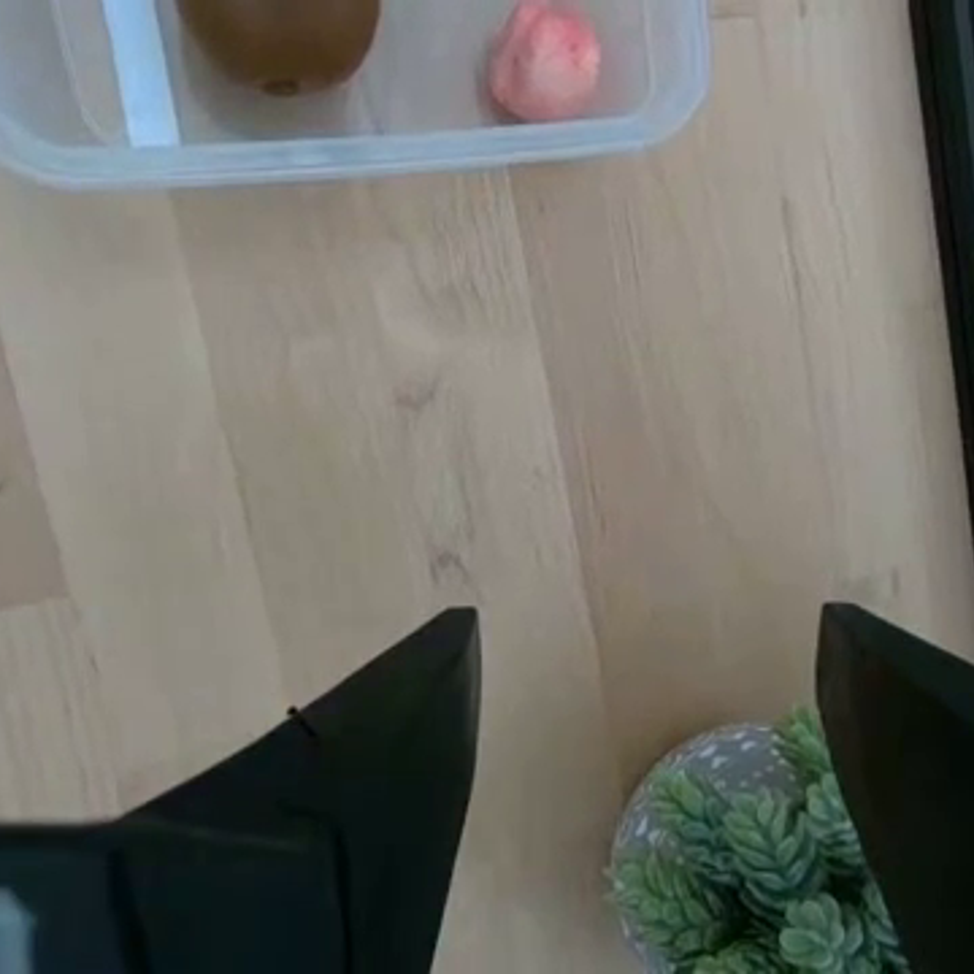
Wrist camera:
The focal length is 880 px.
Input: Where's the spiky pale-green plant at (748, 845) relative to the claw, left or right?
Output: Hmm, right.
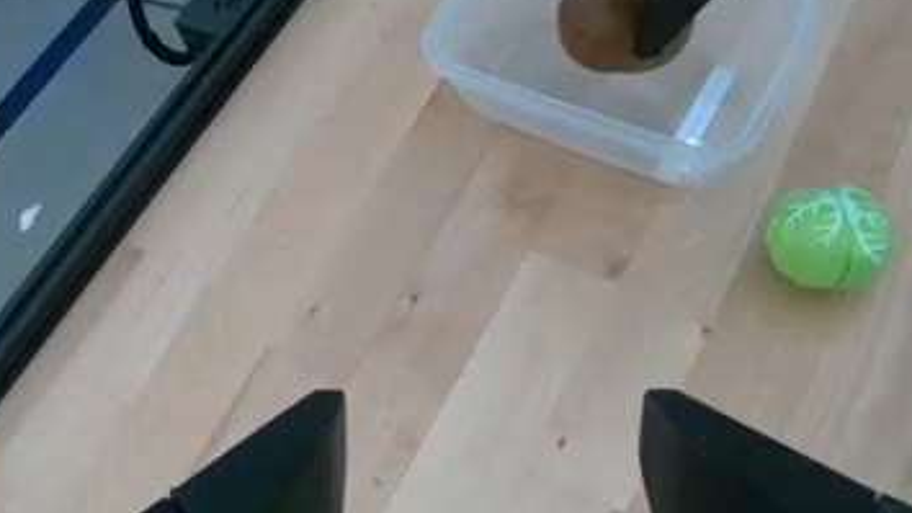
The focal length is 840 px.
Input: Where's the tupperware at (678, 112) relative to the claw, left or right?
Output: Hmm, right.
